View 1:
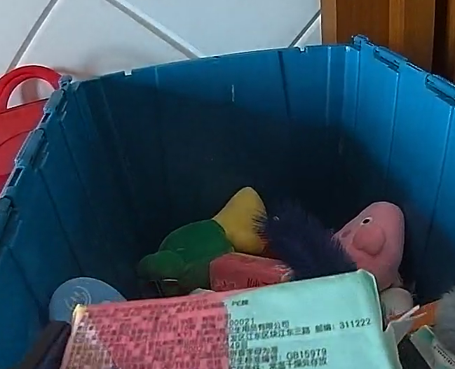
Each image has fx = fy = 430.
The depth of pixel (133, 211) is 0.584 m.
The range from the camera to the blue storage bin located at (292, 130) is 0.584 m.
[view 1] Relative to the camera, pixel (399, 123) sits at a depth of 0.447 m.
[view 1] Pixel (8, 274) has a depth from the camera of 0.220 m.
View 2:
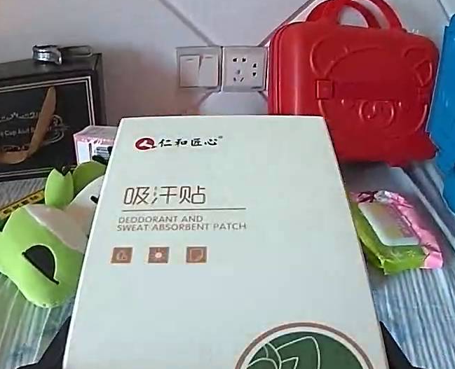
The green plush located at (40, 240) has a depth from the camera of 0.388 m.
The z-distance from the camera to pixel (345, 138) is 0.628 m.
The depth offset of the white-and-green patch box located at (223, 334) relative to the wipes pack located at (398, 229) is -0.437 m.
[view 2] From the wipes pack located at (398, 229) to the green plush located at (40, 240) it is 0.431 m.
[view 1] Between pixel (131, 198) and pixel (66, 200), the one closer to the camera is pixel (66, 200).
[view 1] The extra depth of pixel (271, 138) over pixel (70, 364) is 0.485 m.
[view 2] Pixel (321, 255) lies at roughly 0.118 m from the camera.
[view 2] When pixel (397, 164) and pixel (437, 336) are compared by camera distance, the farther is pixel (397, 164).
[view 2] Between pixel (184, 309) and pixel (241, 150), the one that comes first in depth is pixel (184, 309).
